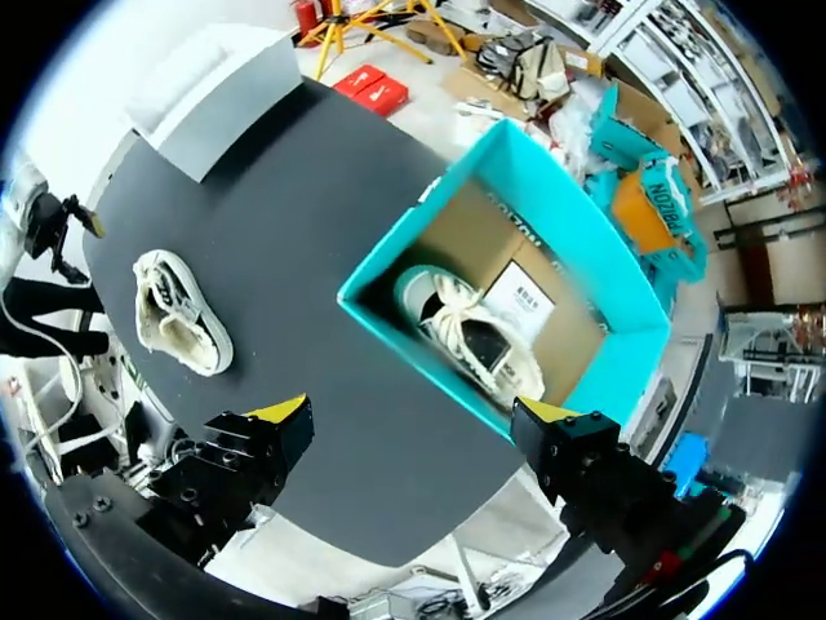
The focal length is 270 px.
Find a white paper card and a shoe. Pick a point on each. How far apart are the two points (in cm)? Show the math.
White paper card: at (514, 296), depth ≈ 41.5 cm
Shoe: at (440, 304), depth ≈ 33.7 cm
Difference in the image plane ≈ 12.7 cm
Depth difference = 41.5 - 33.7 = 7.8 cm
Distance = sqrt(difference in the image plane^2 + depth difference^2) = sqrt(12.7^2 + 7.8^2) = 14.9 cm
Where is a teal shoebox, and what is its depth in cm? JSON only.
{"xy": [506, 160], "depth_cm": 31.8}
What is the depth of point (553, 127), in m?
1.04
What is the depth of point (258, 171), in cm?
36.6
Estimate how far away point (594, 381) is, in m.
0.39
